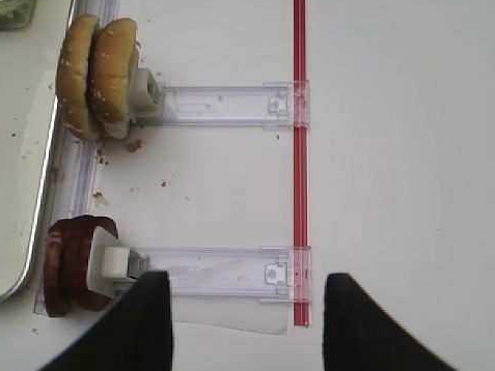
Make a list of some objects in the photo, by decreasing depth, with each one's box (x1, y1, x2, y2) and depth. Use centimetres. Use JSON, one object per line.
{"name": "clear plastic dispenser rail", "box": [138, 82, 308, 127], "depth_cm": 40.1}
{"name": "clear plastic dispenser rail", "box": [86, 227, 310, 303], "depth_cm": 35.5}
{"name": "hamburger bun", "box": [88, 18, 139, 139], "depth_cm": 32.1}
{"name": "hamburger bun", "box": [56, 13, 102, 141], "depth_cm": 31.4}

